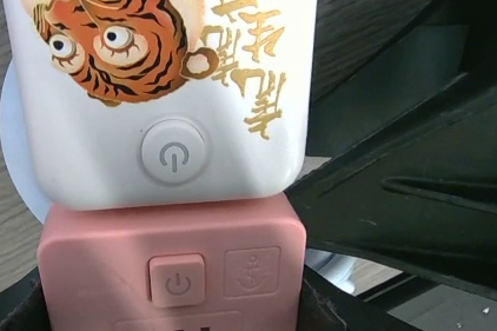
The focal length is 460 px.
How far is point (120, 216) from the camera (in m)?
0.100
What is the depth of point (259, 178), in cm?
9.6
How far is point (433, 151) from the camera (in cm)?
11.0
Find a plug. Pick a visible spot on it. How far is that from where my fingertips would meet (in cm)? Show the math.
Where the fingertips would meet: pixel (181, 261), depth ≈ 14.9 cm
Plug: pixel (173, 297), depth ≈ 10.2 cm
Forward = object depth − fingertip depth = 10.2 − 14.9 = -4.7 cm
Right of the fingertips ≈ -0.1 cm
Down from the fingertips ≈ 0.2 cm
Total distance = √(forward² + right² + down²) = √((-4.7)² + (-0.1)² + 0.2²) = 4.7 cm
